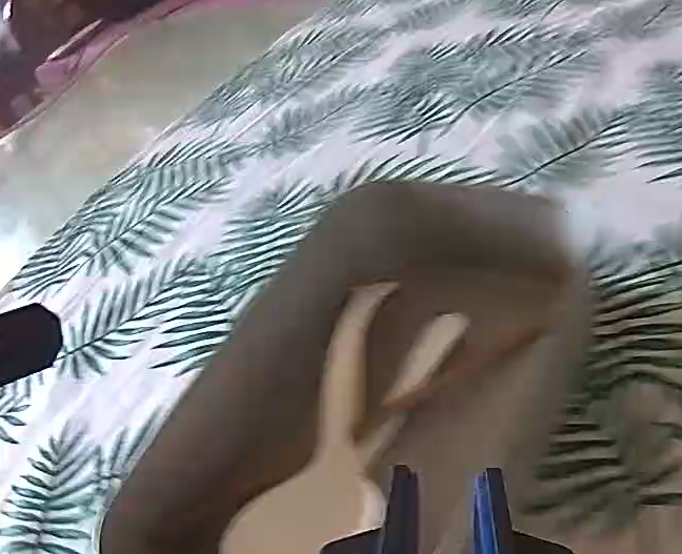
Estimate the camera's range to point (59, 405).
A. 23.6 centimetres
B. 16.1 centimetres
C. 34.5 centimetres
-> C.
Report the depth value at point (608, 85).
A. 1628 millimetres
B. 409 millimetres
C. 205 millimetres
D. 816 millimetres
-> B.
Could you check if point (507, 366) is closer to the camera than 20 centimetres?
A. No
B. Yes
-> A.
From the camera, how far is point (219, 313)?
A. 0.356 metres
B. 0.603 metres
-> A.
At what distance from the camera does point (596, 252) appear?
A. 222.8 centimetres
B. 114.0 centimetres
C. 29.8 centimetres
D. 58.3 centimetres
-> C.
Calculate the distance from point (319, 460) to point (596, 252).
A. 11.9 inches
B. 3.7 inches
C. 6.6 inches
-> C.
